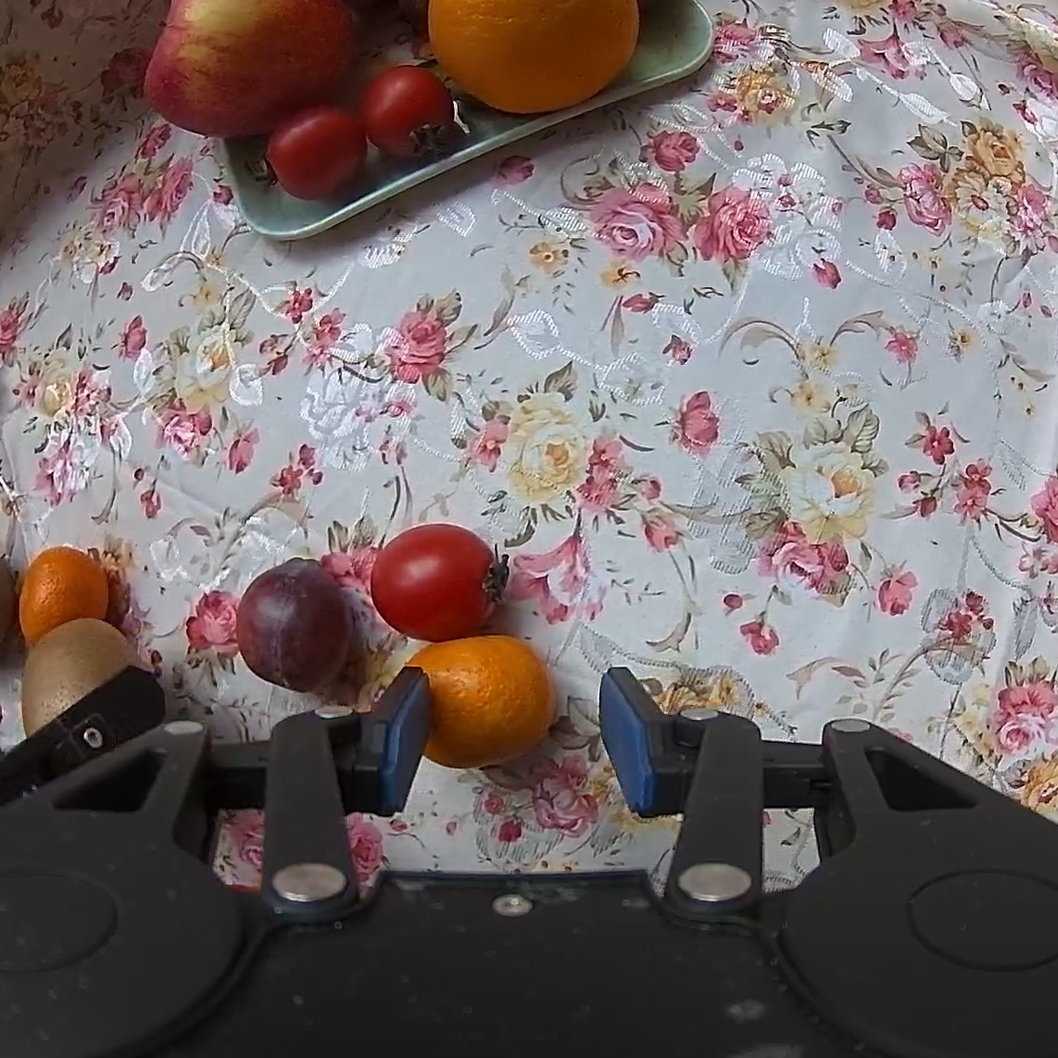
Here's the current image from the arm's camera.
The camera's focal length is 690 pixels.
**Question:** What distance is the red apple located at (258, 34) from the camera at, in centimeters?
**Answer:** 16 centimeters

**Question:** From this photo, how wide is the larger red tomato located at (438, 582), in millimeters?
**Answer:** 33 millimeters

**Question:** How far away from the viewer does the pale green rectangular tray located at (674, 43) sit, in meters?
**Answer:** 0.20 meters

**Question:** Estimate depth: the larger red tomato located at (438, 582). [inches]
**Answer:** 7 inches

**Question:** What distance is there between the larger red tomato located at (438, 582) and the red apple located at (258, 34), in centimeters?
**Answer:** 18 centimeters

